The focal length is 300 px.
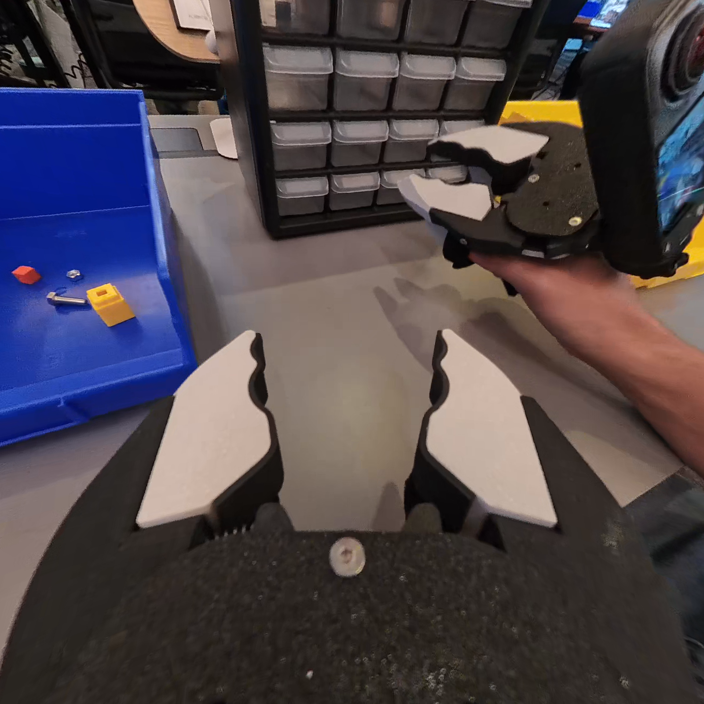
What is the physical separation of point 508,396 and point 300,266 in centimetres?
26.4

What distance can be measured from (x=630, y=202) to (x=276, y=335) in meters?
0.23

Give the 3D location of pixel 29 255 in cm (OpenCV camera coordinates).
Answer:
(-29.8, -8.9, 27.3)

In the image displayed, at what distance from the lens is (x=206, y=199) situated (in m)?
0.37

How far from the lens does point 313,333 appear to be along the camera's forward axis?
0.26 m

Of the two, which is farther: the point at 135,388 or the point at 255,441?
the point at 135,388

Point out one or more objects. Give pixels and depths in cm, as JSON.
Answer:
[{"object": "red block", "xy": [25, 275], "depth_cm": 24.4}, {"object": "bare grey worktop", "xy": [335, 304], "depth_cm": 28.0}, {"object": "nut", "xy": [74, 274], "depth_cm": 25.6}, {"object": "yellow block", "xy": [110, 304], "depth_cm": 22.4}, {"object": "blue bin", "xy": [160, 236], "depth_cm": 15.2}, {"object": "bolt", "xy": [66, 299], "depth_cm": 23.8}]

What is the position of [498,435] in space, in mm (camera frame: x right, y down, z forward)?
(37, 21, 75)

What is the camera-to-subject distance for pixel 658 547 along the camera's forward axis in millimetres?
236

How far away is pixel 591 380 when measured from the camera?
0.834 ft

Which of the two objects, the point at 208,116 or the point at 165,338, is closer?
the point at 165,338

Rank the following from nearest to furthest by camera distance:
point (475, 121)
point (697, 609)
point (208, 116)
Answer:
point (697, 609) → point (475, 121) → point (208, 116)

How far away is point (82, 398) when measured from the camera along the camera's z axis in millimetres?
154

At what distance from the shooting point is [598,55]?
4.21 inches

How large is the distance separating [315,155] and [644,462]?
1.225ft

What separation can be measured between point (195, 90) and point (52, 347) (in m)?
1.83

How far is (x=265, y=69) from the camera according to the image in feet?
0.72

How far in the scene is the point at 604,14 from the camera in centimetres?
246.8
